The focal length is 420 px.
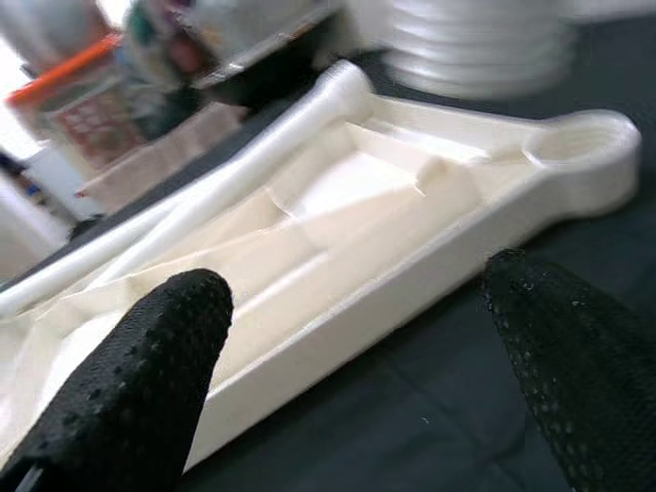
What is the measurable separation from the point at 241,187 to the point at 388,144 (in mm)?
143

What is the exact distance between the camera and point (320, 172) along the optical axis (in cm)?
39.5

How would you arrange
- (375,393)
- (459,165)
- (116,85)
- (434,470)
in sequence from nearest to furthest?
(434,470)
(375,393)
(459,165)
(116,85)

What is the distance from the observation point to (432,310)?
0.210 meters

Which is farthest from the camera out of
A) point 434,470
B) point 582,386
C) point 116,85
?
point 116,85

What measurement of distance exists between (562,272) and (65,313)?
17.12 inches

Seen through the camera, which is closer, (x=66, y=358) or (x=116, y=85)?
(x=66, y=358)

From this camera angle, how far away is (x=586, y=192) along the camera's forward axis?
0.202 metres

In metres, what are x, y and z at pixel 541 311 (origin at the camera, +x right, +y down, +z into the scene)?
(0.041, 0.013, 0.077)

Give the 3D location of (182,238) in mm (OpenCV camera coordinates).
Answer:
(-132, -1, 391)

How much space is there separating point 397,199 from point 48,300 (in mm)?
364

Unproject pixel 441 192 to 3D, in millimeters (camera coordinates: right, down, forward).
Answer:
(65, -27, 234)

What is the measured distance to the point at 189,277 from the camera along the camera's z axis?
91mm

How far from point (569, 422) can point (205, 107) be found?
1.044 m

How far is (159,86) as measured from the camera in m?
0.952

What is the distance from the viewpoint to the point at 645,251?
0.584 ft

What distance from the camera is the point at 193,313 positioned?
0.262 ft

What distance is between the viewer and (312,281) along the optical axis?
8.97 inches

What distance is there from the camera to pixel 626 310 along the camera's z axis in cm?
6.9

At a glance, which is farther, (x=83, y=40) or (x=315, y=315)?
(x=83, y=40)

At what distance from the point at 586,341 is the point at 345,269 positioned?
0.165 meters

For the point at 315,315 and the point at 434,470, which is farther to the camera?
the point at 315,315

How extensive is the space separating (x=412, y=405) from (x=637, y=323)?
125mm
